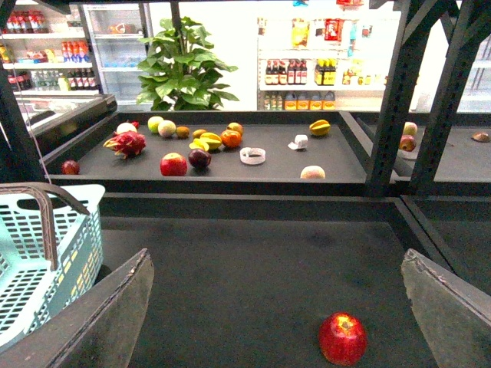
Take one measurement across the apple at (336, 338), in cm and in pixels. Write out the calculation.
Actual span ≈ 7.7 cm
Endpoints: (318, 338), (367, 338)
Apparent span = 367 − 318 = 49 px
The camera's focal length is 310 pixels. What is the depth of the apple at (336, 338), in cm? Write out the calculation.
Distance = focal length × actual span / apparent span = 310 × 7.7 / 49 = 48.7 cm
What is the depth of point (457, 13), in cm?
74.3
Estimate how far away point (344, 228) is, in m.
0.82
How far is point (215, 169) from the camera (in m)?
1.14
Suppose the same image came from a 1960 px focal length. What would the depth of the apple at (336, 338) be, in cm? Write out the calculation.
Distance = focal length × actual span / apparent span = 1960 × 7.7 / 49 = 308.0 cm
